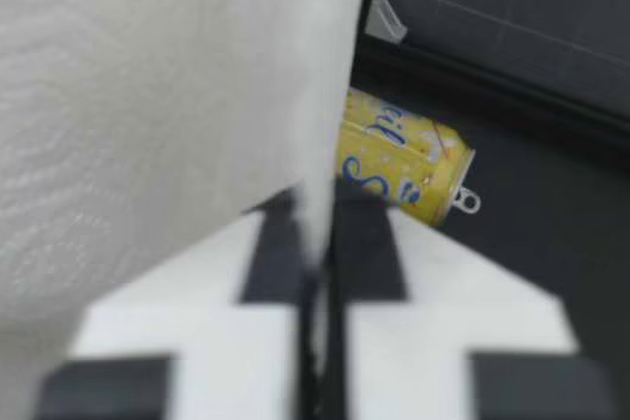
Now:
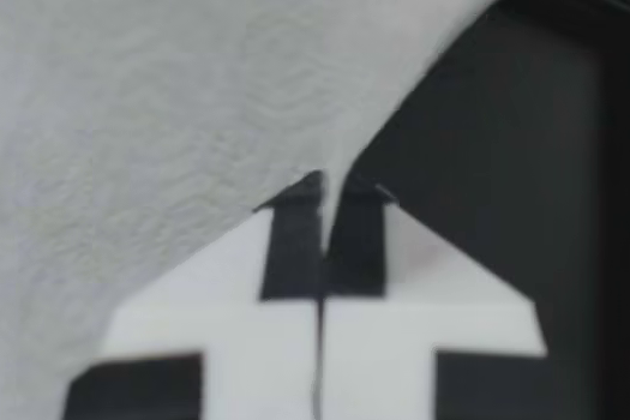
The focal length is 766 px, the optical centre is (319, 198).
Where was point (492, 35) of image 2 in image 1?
out of view
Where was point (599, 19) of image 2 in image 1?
out of view
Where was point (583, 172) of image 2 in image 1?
out of view
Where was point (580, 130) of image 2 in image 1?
out of view
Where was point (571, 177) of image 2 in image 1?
out of view
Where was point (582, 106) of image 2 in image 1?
out of view
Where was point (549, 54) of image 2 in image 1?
out of view
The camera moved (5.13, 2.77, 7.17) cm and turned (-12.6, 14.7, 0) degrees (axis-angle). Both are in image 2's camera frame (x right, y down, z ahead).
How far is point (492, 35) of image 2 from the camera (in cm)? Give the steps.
Match in image 1: out of view, so can't triangulate
Depth by eye: about 47.9 cm
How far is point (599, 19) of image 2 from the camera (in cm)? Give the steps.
Match in image 1: out of view, so can't triangulate
Depth by eye: about 52.0 cm
